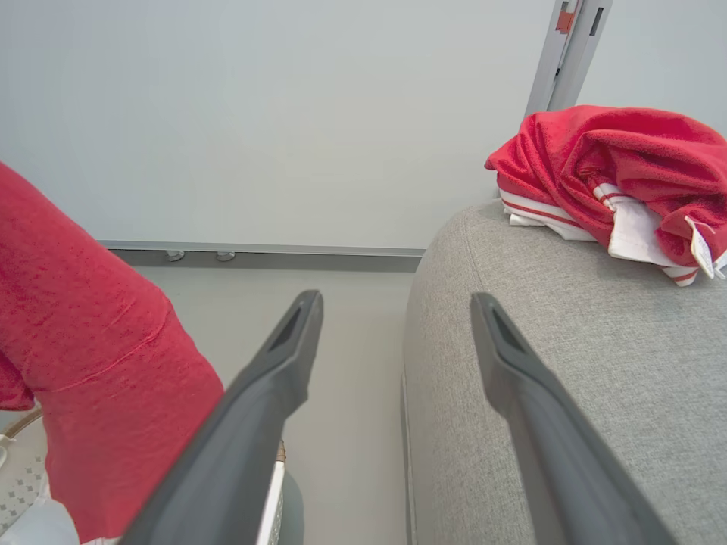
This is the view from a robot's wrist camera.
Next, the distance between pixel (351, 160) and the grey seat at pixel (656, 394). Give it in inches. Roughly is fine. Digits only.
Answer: 22
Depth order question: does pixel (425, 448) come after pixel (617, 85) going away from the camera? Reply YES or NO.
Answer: NO
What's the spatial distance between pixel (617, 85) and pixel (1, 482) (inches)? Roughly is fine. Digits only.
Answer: 37
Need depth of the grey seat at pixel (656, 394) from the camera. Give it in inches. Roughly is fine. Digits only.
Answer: 8
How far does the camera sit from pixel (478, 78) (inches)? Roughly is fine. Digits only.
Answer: 22
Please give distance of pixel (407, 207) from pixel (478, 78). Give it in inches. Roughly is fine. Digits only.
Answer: 10
